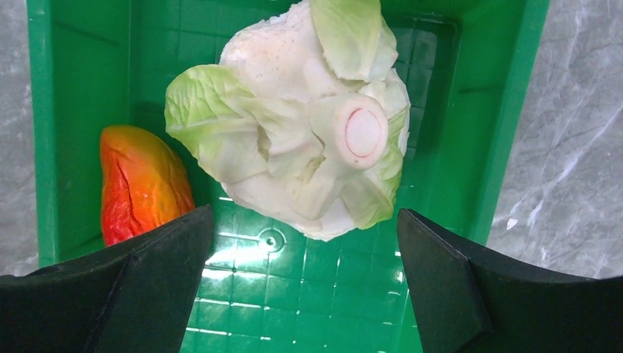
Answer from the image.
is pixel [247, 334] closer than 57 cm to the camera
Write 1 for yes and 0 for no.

1

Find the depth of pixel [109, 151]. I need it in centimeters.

18.4 cm.

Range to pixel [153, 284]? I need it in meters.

0.096 m.

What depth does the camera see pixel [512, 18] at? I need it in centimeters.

15.8 cm.

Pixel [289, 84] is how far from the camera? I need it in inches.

5.7 in.

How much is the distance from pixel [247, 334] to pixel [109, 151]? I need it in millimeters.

171 mm.

